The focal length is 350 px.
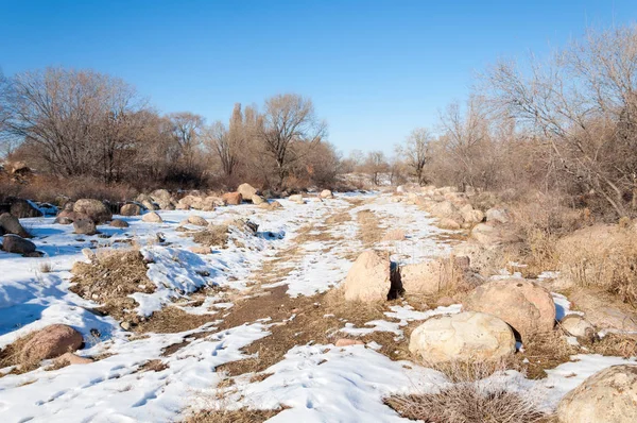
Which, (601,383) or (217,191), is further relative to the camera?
(217,191)

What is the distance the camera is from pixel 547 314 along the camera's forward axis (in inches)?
169

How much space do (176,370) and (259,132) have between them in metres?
29.0

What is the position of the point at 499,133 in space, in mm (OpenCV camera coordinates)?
(6447, -2779, 12609)

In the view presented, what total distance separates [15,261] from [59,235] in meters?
2.42

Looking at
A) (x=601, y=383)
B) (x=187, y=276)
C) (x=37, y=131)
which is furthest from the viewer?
(x=37, y=131)

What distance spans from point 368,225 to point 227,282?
741 cm

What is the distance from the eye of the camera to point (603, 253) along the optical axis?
17.9ft

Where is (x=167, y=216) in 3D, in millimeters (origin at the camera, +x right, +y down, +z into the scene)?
(-5946, 188, 13914)

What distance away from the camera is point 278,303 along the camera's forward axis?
6555 millimetres

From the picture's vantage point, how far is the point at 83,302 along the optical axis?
6027 mm

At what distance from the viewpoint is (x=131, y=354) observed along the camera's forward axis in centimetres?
467

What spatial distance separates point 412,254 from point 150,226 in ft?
27.0

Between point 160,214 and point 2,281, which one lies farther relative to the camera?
point 160,214

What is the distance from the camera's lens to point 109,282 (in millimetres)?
6641

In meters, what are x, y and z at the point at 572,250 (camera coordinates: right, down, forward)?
(4.31, 0.66, 6.00)

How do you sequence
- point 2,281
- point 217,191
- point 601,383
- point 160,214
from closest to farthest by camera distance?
1. point 601,383
2. point 2,281
3. point 160,214
4. point 217,191

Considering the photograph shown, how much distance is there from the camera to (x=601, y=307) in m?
4.55

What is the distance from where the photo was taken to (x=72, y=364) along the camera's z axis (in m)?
4.30

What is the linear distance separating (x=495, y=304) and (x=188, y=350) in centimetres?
403

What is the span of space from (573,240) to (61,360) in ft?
27.0

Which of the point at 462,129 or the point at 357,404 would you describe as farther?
the point at 462,129

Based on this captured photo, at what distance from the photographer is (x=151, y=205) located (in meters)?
15.3
